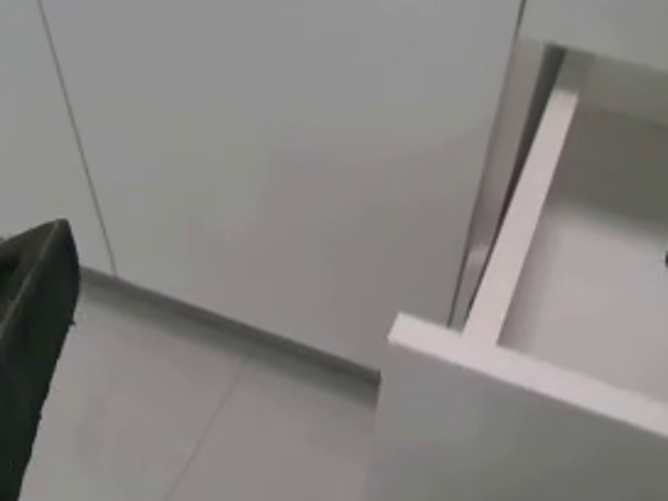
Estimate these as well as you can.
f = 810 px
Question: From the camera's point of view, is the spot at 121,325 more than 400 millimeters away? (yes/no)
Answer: yes

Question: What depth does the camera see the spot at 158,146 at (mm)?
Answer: 733

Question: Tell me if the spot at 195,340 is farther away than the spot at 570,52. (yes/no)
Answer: yes

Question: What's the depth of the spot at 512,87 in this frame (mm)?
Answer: 560

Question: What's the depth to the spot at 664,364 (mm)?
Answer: 569

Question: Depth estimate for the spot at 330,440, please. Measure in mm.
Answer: 908

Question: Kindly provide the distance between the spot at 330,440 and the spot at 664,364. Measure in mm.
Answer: 433

